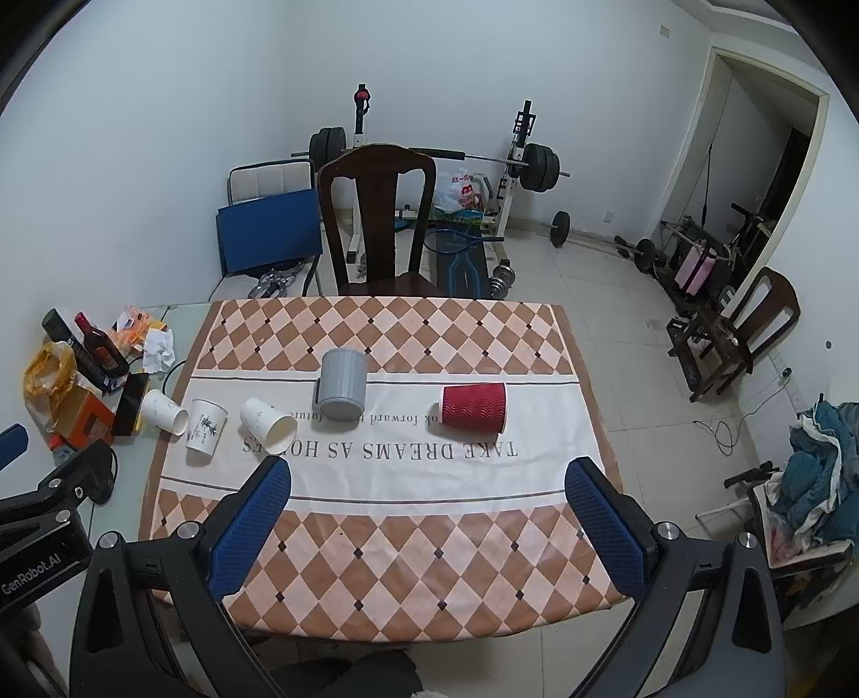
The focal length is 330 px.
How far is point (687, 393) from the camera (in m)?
1.580
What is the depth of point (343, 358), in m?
0.542
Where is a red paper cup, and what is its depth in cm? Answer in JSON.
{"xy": [475, 408], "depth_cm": 52.4}
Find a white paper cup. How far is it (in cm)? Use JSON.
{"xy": [273, 427], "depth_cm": 48.8}
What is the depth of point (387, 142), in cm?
187.4
